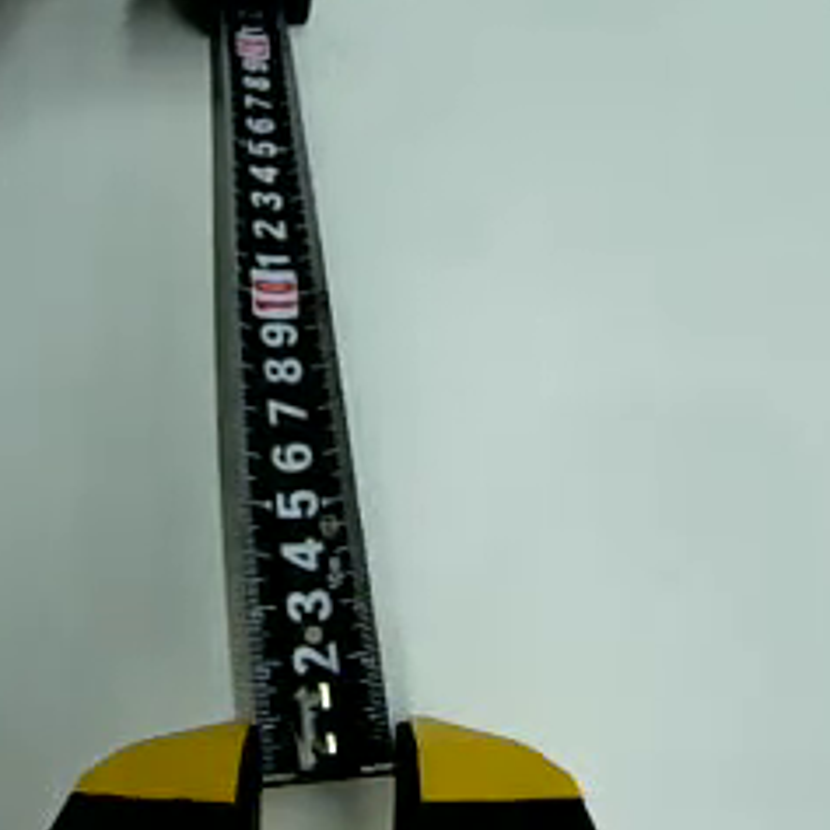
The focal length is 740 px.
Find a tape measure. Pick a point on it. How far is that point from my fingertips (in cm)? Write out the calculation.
Where the fingertips would meet: pixel (351, 693), depth ≈ 12.5 cm
Tape measure: pixel (313, 691), depth ≈ 11.6 cm
Forward = object depth − fingertip depth = 11.6 − 12.5 = -0.9 cm
Right of the fingertips ≈ -0.7 cm
Down from the fingertips ≈ -0.5 cm
Distance = √(forward² + right² + down²) = √((-0.9)² + (-0.7)² + (-0.5)²) = 1.2 cm
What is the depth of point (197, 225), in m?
0.193
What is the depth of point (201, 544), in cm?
15.1
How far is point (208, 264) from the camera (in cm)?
18.7
